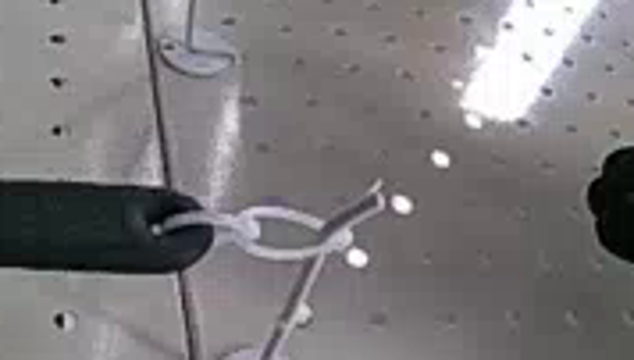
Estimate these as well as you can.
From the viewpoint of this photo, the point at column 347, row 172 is 0.333 m away.
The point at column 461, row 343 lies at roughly 0.287 m from the camera.
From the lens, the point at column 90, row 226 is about 0.154 m away.
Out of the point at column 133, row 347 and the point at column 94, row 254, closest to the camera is the point at column 94, row 254.
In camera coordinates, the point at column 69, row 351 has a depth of 0.230 m.
